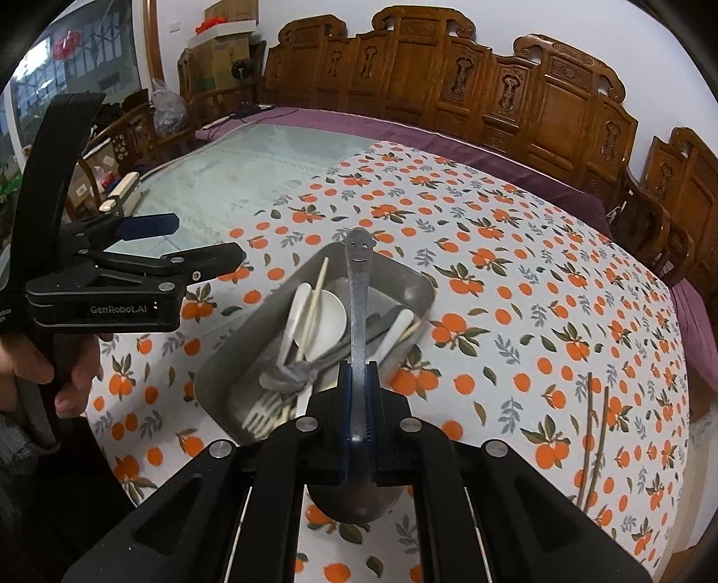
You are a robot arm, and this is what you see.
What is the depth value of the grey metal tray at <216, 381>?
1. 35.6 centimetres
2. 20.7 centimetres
2. 20.7 centimetres
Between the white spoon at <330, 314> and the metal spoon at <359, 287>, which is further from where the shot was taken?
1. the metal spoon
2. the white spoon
2. the white spoon
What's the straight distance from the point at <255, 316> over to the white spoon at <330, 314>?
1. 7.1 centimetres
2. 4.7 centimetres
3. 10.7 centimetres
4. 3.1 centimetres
1. 7.1 centimetres
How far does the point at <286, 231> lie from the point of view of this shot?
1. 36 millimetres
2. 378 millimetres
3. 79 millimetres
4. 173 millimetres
2. 378 millimetres
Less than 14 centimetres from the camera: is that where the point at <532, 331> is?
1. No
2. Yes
1. No
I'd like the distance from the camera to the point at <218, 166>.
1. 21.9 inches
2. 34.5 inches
1. 21.9 inches
